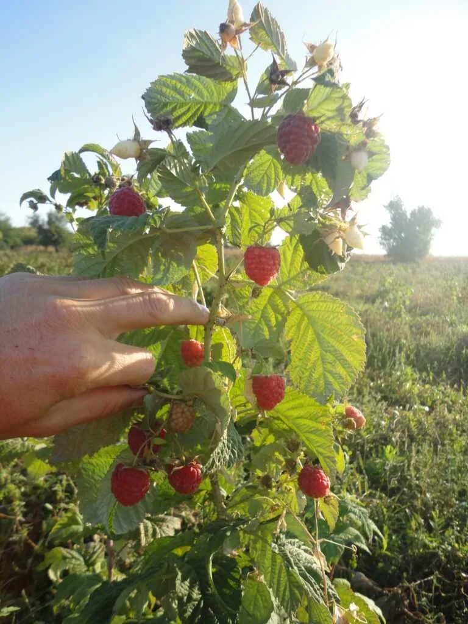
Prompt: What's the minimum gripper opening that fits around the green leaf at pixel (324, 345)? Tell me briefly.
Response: Close to 44 millimetres.

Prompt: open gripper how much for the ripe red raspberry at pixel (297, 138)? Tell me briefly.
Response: 21 millimetres, roughly.

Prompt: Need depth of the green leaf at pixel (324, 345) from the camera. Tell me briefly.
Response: Its depth is about 460 millimetres.

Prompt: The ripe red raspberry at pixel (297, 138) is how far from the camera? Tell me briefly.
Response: Roughly 367 millimetres.

